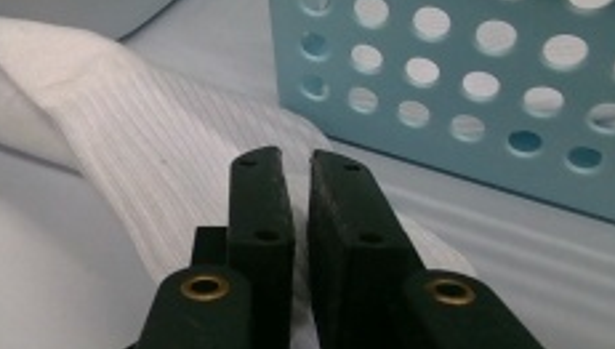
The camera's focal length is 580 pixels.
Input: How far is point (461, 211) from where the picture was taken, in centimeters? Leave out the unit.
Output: 17.2
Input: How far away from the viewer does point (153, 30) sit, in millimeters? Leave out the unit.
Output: 227
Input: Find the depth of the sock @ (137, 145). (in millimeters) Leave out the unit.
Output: 132
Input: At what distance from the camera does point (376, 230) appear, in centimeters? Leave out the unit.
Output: 8.0
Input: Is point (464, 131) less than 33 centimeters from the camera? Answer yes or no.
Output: yes
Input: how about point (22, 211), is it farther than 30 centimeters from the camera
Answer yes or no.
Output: no
